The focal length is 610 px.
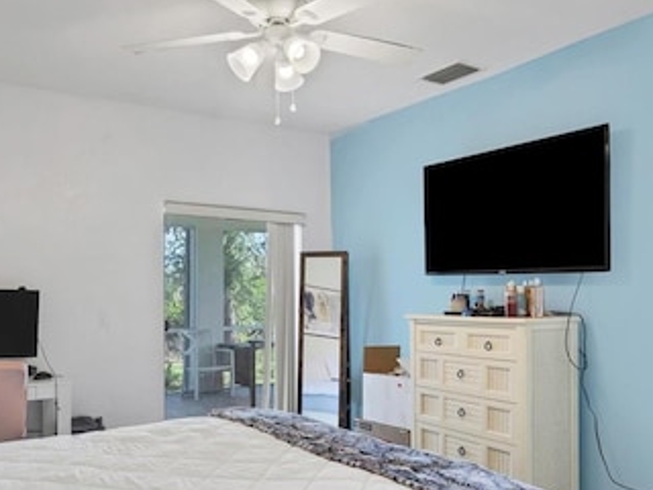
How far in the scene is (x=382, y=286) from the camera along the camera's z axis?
15.7 ft

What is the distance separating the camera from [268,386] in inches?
202

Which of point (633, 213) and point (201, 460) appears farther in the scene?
point (633, 213)

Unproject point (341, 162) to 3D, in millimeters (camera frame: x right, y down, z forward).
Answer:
(111, -681, 5262)

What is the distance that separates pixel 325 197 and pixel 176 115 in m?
1.47

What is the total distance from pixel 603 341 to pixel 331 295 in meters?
2.18

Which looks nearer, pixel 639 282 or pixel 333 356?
pixel 639 282

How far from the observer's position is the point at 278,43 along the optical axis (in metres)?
2.56

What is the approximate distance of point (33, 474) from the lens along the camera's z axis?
1782 millimetres

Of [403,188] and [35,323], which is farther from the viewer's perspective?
[403,188]

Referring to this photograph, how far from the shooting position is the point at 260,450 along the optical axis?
6.94 ft

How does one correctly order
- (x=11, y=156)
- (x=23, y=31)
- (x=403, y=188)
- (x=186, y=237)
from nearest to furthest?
(x=23, y=31) → (x=11, y=156) → (x=403, y=188) → (x=186, y=237)

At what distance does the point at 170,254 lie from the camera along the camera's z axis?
7.09 m

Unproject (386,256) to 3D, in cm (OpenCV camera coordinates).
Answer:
(45, 10, 477)

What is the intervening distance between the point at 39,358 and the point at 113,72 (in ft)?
6.06

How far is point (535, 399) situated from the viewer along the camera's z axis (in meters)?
3.12

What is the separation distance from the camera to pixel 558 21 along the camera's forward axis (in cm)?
322

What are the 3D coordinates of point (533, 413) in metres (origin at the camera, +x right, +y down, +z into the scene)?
(1.03, 0.85, 3.09)

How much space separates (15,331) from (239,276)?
3.92 m

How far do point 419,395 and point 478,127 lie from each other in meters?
1.76

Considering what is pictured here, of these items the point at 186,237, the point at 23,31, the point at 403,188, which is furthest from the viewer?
the point at 186,237

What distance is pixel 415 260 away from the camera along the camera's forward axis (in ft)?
14.8

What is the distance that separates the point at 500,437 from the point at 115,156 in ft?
9.98
